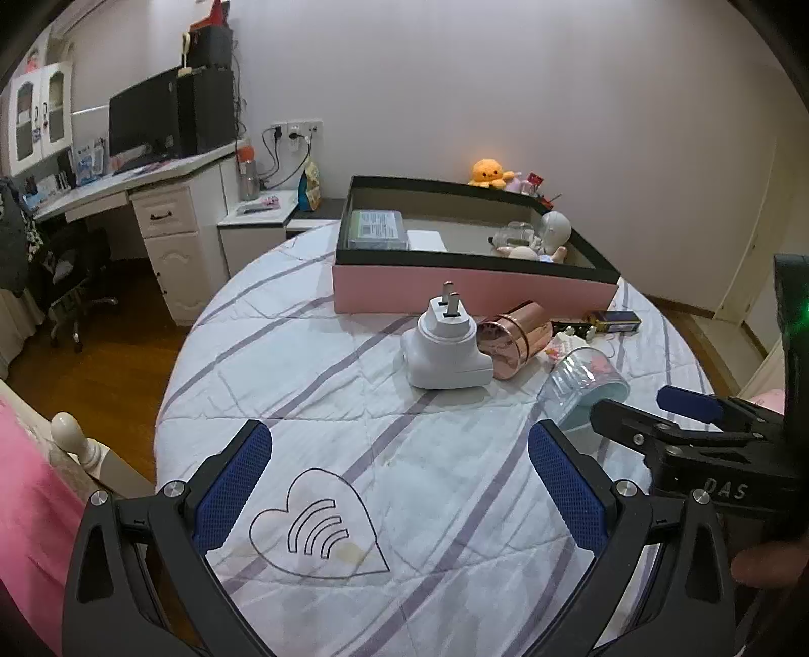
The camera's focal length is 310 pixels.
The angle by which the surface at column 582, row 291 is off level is 88°.
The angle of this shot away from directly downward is 49°.
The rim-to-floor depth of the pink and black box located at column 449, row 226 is 5.2 centimeters.
